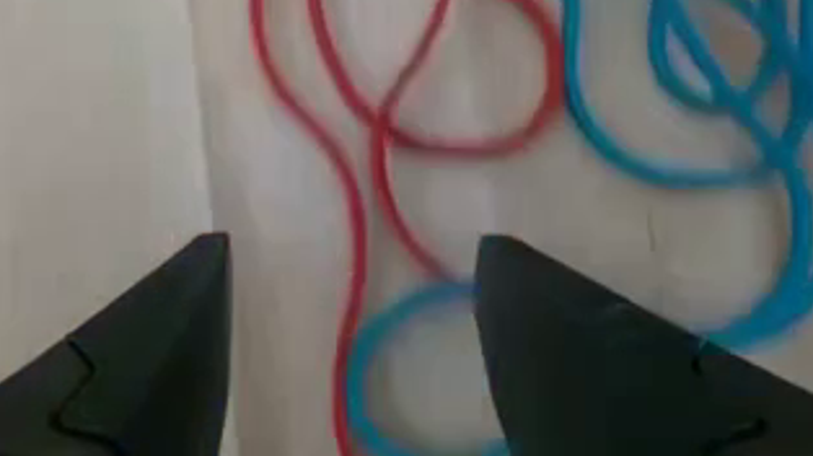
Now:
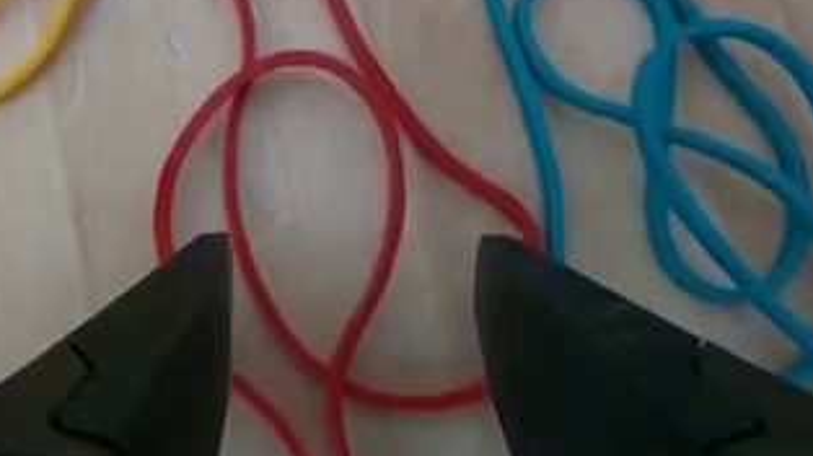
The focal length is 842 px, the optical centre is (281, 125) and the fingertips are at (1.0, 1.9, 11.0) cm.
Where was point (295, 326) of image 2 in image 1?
[353, 76]
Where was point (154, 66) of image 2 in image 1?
out of view
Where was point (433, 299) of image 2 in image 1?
[465, 70]
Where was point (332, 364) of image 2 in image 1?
[379, 107]
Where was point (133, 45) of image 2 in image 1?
out of view
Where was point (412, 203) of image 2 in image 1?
out of view
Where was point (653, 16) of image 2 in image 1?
out of view
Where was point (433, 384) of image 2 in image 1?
[458, 135]
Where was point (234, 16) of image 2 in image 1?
out of view
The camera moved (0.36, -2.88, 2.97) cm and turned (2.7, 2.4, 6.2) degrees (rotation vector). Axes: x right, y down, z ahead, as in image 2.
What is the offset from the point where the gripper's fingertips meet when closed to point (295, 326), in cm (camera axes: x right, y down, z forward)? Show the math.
Match in image 1: (353, 76)
Lens distortion: small
Without the rotation = (353, 76) rotated by (-2.7, -2.4, -6.2) degrees = (314, 110)
Shift in y = 110 - 326 = -216 px
Pixels from centre = 110 - 125 = -15 px
Depth = (focal length * move down - pixels from centre * move ahead) / shift = (842 * (-2.88) - (-15) * 2.97) / (-216) = (-2424.96 - (-44.55)) / (-216) = -2380.41 / (-216) = 11.0 cm
Right of the camera = (x - centre x) * depth / focal length = (295 - 281) * 11.0 / 842 = 0.2 cm
Down from the camera = (y - centre y) * depth / focal length = (326 - 125) * 11.0 / 842 = 2.6 cm
From the fingertips = (right, down, depth) - fingertips = (0.2, 2.6, 11.0) - (1.0, 1.9, 11.0) = (-0.8, 0.7, 0.0) cm
Between the fingers? yes
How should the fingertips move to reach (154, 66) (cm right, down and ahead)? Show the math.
Match in image 1: out of view, so can't triangulate
Depth ≈ 11.8 cm
Right of the camera = (x - centre x) * depth / focal length = (154 - 281) * 11.8 / 842 = -1.8 cm
Down from the camera = (y - centre y) * depth / focal length = (66 - 125) * 11.8 / 842 = -0.8 cm
From the fingertips = (right, down, depth) - fingertips = (-1.8, -0.8, 11.8) - (1.0, 1.9, 11.0) = (-2.8, -2.7, 0.8) cm
Between the fingers? no
